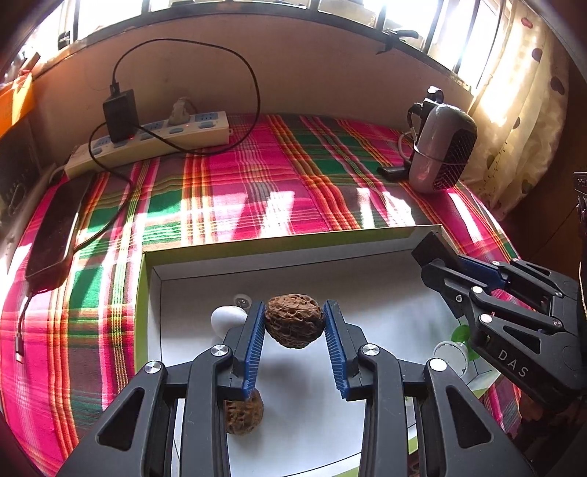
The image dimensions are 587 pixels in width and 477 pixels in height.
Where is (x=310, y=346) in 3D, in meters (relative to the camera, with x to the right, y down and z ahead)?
(0.011, 0.062, 0.135)

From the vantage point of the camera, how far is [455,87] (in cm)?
36.7

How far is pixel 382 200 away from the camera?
0.244 metres

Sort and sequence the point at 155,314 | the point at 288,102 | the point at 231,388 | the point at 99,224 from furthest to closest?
the point at 288,102 → the point at 99,224 → the point at 155,314 → the point at 231,388

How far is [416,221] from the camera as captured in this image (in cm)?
23.5

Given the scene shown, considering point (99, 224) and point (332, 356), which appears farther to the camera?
point (99, 224)

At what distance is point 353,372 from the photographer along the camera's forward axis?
70 mm

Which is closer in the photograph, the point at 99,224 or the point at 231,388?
the point at 231,388

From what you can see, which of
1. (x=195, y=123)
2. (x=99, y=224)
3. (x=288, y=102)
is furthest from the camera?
(x=288, y=102)

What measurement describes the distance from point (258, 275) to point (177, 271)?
5.8 centimetres

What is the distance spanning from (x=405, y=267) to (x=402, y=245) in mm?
20

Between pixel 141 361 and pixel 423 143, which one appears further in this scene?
pixel 423 143

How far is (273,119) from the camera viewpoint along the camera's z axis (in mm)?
346

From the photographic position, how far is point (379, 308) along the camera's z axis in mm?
159

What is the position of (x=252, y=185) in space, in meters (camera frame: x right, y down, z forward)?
(-0.042, -0.065, 0.219)

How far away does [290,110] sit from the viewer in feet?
1.217

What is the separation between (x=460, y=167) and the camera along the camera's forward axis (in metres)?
0.243

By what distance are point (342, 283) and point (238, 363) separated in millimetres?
111

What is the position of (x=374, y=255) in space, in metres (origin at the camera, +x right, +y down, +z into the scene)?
(0.070, 0.005, 0.187)

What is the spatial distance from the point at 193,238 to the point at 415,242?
0.197 metres

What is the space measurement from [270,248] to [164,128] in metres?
0.248

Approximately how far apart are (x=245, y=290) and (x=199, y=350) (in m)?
0.053

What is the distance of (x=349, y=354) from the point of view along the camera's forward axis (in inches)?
2.98
